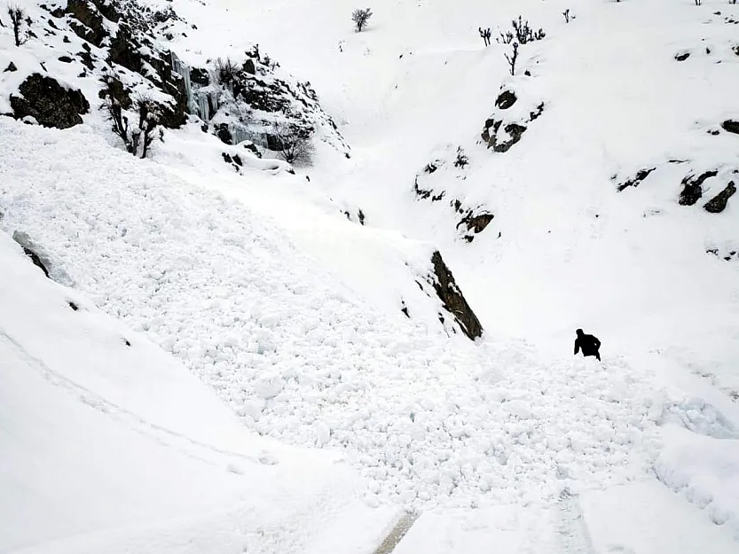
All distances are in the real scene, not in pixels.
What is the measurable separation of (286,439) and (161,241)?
25.7 ft

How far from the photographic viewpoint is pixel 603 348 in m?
19.2

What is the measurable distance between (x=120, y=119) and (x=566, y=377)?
21666 mm

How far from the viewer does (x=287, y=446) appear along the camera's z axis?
27.5 ft

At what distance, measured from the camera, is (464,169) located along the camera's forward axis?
35.3 metres

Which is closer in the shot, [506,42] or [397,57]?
[506,42]

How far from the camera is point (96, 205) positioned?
1452cm

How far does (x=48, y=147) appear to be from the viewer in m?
17.7

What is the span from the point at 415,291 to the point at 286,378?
729 centimetres

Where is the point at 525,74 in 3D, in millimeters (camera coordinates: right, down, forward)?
(12457, -16291, 39744)

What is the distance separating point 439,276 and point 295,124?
87.2 feet

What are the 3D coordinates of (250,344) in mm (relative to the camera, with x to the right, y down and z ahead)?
(-2604, 1476, 10439)

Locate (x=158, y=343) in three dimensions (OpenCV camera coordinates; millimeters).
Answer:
(-4505, 1422, 10072)

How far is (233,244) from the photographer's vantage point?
1442 cm

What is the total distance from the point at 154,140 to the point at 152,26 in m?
25.4

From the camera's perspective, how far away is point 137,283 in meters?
11.9

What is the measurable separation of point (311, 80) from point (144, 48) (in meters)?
23.8

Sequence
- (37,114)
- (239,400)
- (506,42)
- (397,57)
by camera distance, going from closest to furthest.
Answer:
(239,400)
(37,114)
(506,42)
(397,57)

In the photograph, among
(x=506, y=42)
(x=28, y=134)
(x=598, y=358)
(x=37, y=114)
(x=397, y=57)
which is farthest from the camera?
(x=397, y=57)

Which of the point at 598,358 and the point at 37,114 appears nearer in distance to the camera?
the point at 598,358

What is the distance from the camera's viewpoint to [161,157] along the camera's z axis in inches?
910

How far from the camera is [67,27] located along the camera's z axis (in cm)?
3072
